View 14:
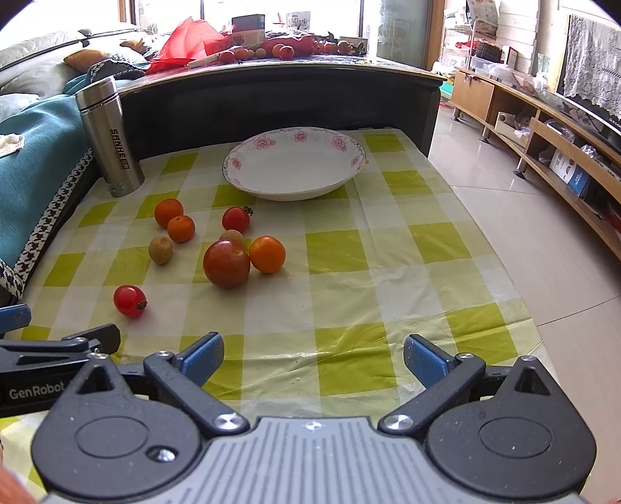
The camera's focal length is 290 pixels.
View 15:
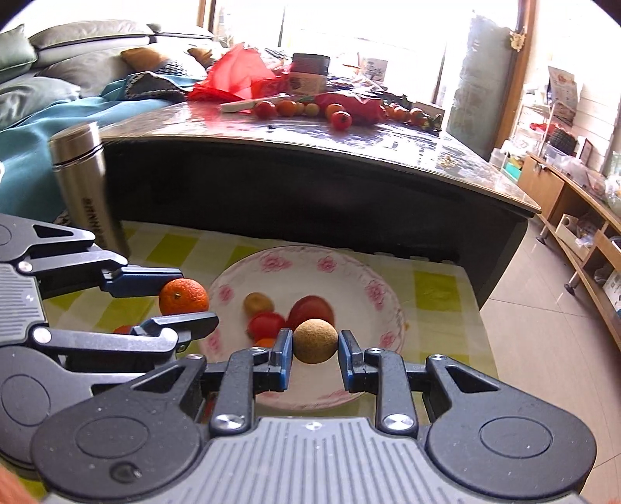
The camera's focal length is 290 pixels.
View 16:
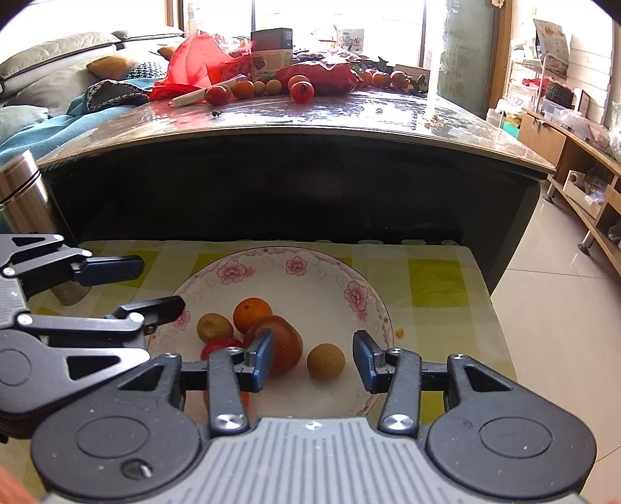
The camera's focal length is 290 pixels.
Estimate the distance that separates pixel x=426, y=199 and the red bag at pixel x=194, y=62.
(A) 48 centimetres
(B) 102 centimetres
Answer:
A
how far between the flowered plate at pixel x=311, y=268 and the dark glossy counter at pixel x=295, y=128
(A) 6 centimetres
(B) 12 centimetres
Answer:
B
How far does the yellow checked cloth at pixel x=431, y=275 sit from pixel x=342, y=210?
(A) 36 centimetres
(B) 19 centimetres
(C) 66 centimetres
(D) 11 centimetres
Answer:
D
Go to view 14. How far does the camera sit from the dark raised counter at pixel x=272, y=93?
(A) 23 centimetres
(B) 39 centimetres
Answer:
B
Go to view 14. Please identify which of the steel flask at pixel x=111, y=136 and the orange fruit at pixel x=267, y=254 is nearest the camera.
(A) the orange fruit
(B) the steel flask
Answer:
A
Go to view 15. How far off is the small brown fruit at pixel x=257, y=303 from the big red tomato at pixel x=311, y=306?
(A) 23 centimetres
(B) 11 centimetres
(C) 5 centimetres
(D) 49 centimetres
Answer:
C
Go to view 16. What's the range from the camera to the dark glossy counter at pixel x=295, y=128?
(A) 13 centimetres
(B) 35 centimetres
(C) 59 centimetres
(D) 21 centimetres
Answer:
D
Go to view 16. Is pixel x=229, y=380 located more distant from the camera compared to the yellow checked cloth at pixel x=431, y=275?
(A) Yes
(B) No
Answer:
B
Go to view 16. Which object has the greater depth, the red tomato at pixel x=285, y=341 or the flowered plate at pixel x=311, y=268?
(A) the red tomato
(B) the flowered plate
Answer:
B
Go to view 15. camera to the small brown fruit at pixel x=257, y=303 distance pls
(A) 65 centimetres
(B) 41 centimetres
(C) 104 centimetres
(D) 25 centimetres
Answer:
D
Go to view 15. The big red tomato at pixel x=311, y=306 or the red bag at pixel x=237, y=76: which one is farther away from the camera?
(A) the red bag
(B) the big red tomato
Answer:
A
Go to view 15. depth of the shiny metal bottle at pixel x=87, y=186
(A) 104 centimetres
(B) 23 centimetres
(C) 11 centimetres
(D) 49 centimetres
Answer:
B
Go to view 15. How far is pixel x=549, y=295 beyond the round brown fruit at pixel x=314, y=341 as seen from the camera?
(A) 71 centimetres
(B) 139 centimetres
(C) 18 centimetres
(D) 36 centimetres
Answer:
A
